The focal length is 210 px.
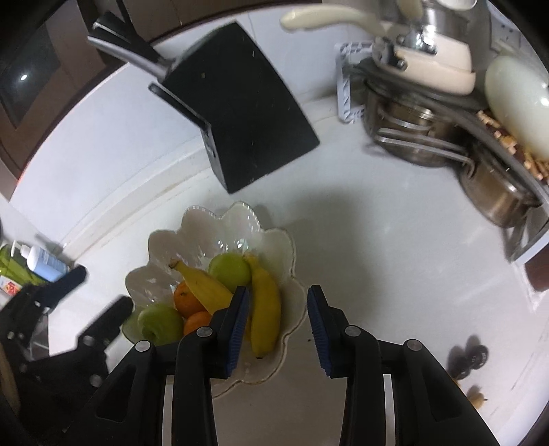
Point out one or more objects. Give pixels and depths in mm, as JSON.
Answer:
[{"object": "smaller green apple", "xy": [229, 271], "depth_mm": 188}]

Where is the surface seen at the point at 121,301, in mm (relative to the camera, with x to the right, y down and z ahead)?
(-100, 42, 103)

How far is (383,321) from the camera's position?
181 millimetres

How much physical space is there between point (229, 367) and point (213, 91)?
23.8 centimetres

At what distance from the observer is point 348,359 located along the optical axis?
0.06 m

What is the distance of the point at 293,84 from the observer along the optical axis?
310mm

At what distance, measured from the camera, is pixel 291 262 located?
17.5 cm

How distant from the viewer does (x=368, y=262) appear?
217 millimetres

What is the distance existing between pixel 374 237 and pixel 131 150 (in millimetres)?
391

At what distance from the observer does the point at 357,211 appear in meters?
0.25

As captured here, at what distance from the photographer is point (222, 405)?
163mm

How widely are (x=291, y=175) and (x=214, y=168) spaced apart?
0.12 metres

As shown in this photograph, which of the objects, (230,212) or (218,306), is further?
(230,212)

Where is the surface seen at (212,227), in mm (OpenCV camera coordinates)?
(-73, -9, 227)

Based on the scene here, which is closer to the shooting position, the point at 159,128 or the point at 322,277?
the point at 322,277

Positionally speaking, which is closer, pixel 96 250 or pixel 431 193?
pixel 431 193

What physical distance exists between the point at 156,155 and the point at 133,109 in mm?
100

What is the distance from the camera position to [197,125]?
22.3cm
